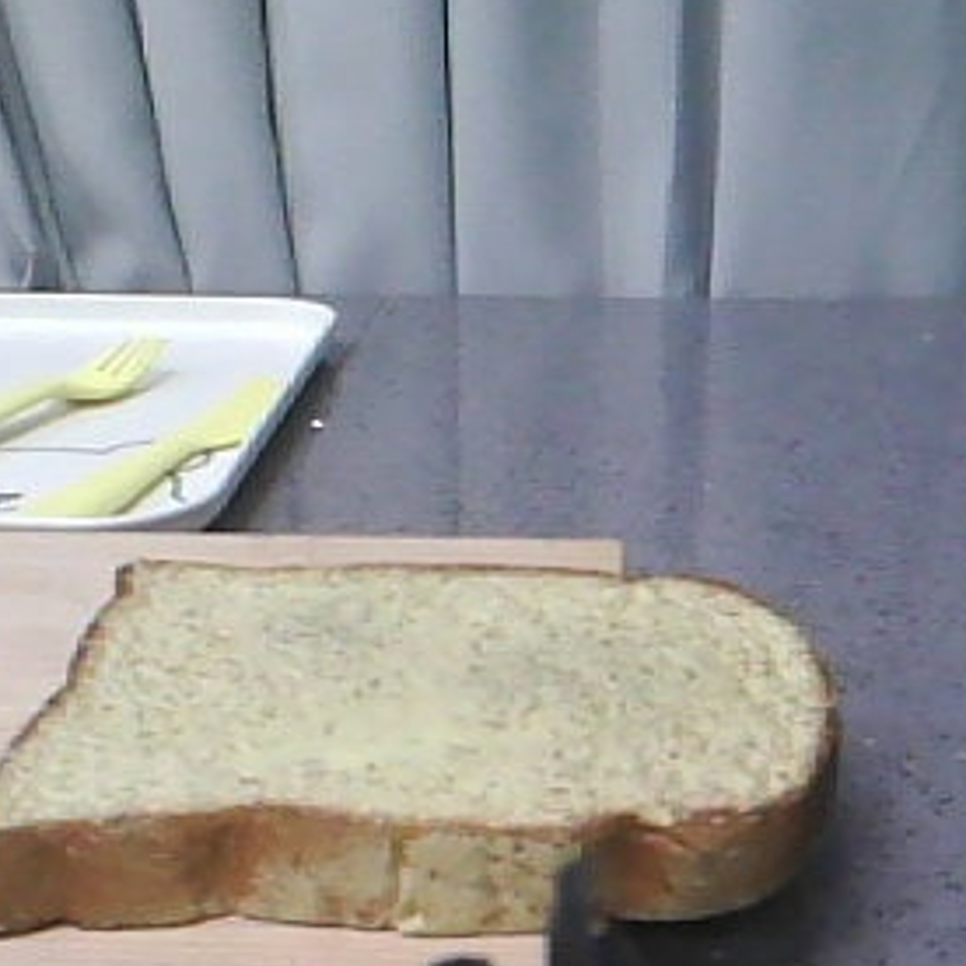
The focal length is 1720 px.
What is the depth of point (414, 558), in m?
0.422
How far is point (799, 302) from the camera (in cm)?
73.8
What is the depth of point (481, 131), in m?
0.738
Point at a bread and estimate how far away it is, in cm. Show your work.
Position in the image: (428, 743)
Edges: (7, 749), (837, 743)
Size in pixels = √((837 - 7)² + (749 - 743)²) = 830 px
Real size ≈ 14.0 cm
Depth = focal length · real size / size in pixels = 1720 · 14.0 / 830 = 29.0 cm
